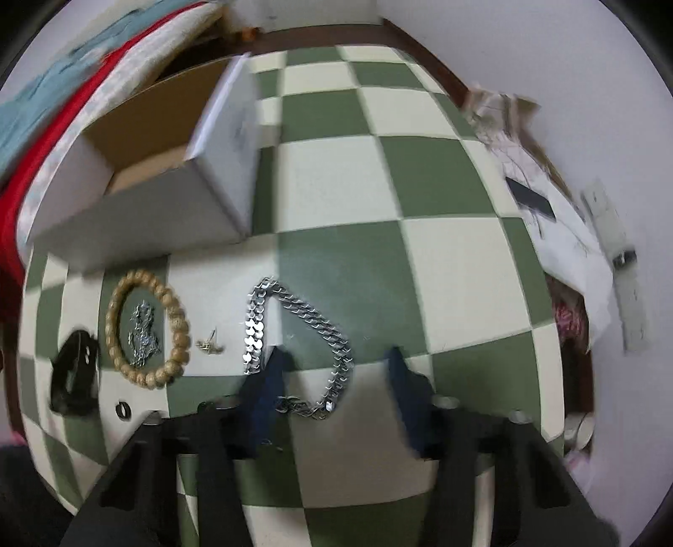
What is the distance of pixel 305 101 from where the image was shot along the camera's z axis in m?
0.191

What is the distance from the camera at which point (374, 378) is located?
0.405 feet

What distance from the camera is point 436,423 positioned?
0.234 ft

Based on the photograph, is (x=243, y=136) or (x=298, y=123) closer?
(x=243, y=136)

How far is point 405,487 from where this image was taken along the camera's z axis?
10.4cm

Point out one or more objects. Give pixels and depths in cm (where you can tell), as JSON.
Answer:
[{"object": "white strip", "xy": [605, 217]}, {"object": "small earring", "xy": [210, 343], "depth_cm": 12.9}, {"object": "open cardboard box", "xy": [139, 214], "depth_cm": 10.1}, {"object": "wooden bead bracelet", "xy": [147, 326]}, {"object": "black band", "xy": [73, 372]}, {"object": "heavy silver chain", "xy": [294, 336]}]

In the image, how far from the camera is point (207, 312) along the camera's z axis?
13.5 centimetres

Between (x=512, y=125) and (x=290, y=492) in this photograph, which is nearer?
(x=290, y=492)

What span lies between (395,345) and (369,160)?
123 mm

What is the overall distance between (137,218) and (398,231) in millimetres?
148

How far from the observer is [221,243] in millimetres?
144

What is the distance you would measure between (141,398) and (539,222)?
659 mm

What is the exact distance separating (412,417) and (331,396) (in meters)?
0.052

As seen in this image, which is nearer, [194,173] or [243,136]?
[194,173]

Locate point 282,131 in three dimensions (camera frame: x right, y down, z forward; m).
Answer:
(-0.041, -0.123, 0.177)

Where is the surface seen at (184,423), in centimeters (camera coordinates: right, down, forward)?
(-5.1, 4.7, 6.8)

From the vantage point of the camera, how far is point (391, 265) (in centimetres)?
14.1

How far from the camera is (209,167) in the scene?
88 mm
